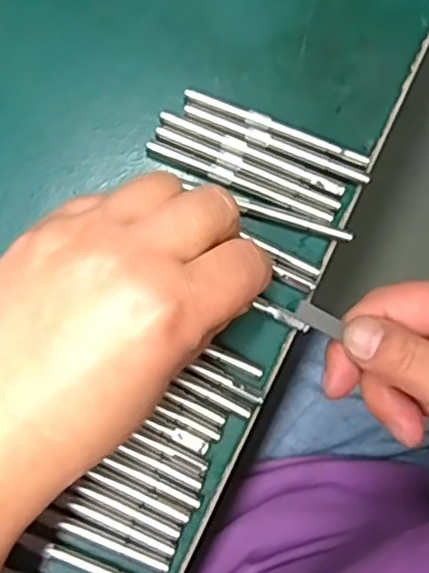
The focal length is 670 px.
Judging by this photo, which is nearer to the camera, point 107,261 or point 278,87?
point 107,261

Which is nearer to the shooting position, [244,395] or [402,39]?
[244,395]

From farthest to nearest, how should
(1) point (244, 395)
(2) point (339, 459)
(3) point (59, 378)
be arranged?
(2) point (339, 459)
(1) point (244, 395)
(3) point (59, 378)

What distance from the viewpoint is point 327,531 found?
0.361 meters

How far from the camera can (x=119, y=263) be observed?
18.9 centimetres

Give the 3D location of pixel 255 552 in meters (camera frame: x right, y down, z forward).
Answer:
(0.021, 0.137, 0.357)

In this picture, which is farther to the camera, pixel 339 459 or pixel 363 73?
pixel 339 459

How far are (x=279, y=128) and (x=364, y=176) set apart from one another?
0.039 metres

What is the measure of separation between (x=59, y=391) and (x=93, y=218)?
0.175ft

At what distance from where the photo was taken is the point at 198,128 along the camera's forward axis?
0.270 metres

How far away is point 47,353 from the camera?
7.23 inches

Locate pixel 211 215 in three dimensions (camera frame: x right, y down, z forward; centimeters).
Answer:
(-0.1, -2.2, 21.0)

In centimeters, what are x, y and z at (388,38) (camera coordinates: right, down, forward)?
(7.4, -10.6, 28.9)

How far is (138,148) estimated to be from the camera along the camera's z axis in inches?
10.67

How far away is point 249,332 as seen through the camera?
0.864ft

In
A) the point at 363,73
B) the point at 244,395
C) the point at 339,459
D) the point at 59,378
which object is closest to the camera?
the point at 59,378

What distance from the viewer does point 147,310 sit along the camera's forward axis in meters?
0.187

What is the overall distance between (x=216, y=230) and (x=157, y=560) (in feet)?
0.405

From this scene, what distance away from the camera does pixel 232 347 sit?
262mm

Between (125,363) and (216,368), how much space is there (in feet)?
0.252

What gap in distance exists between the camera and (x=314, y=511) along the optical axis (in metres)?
0.377

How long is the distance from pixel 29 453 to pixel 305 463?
10.07 inches

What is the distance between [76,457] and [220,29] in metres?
0.187
